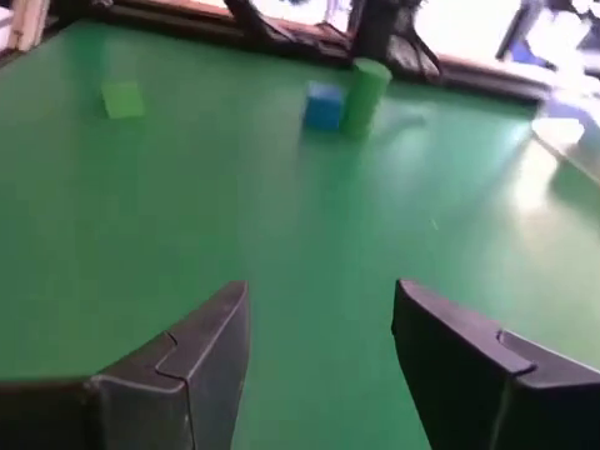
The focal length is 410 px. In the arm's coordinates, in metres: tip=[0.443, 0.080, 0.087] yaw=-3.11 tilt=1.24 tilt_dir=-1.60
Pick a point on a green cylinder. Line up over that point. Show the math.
Green cylinder: at (365, 95)
Where the gripper would land: (276, 440)
Offset right in the picture ≈ 0.065 m
Offset up in the picture ≈ 0.268 m
Picture right, in the arm's axes = (cos(yaw), sin(yaw)) = (cos(-3.11), sin(-3.11)) = (-1.000, -0.032)
Picture up, in the arm's axes = (-sin(yaw), cos(yaw)) = (0.032, -1.000)
Move = offset right × picture right + offset up × picture up = 0.065 × (-1.000, -0.032) + 0.268 × (0.032, -1.000) = (-0.056, -0.270) m
Target = tip + move = (0.443, 0.080) + (-0.056, -0.270) = (0.387, -0.190) m
Distance to move = √((-0.056)² + (-0.270)²) = 0.276 m
Already lined up (within 0.02 m)? 0.276 ≥ 0.02, so no
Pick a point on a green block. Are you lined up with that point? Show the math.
Green block: at (125, 98)
Where the gripper would land: (276, 440)
Offset right in the picture ≈ -0.136 m
Offset up in the picture ≈ 0.254 m
Picture right, in the arm's axes = (cos(yaw), sin(yaw)) = (cos(-3.11), sin(-3.11)) = (-1.000, -0.032)
Picture up, in the arm's axes = (-sin(yaw), cos(yaw)) = (0.032, -1.000)
Move = offset right × picture right + offset up × picture up = -0.136 × (-1.000, -0.032) + 0.254 × (0.032, -1.000) = (0.144, -0.250) m
Target = tip + move = (0.443, 0.080) + (0.144, -0.250) = (0.587, -0.170) m
Distance to move = √(0.144² + (-0.250)²) = 0.289 m
Lined up (within 0.02 m)? 0.289 ≥ 0.02, so no
